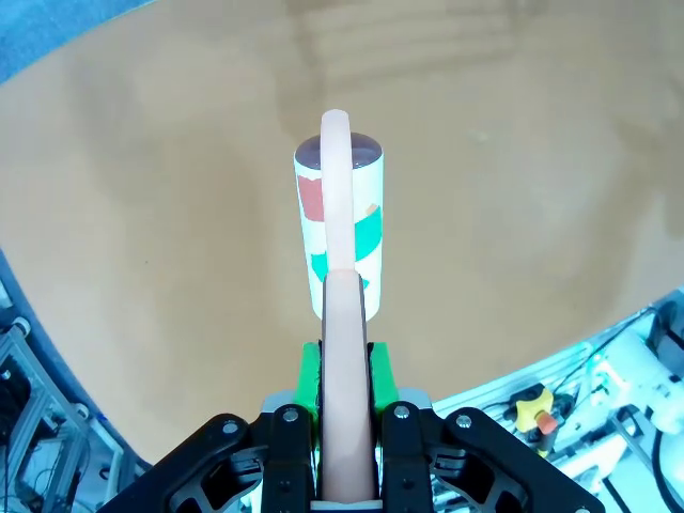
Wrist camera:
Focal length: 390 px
Prompt: Which is at a greater distance from the camera, the spot at pixel (628, 409) or the spot at pixel (643, 314)?
Response: the spot at pixel (628, 409)

Prompt: distance camera the spot at pixel (558, 208)
In cm, please.
Response: 45 cm

Prompt: Need depth of the spot at pixel (510, 322) from the camera. In cm, please.
Response: 51 cm

Prompt: So how far is the spot at pixel (643, 314) from the spot at pixel (44, 407) (cm)?
Response: 204 cm

Prompt: is the spot at pixel (44, 407) more distant from the lens than the spot at pixel (513, 308)
Answer yes or no.
Response: yes

Prompt: Let me check the distance from the spot at pixel (558, 208) to the spot at pixel (628, 409). In cm, please.
Response: 90 cm

Prompt: The spot at pixel (46, 351) is how far from the camera (cm)?
Response: 130 cm

Prompt: Can you estimate how far the spot at pixel (510, 322) is from the spot at pixel (46, 351) (cm)?
Response: 174 cm

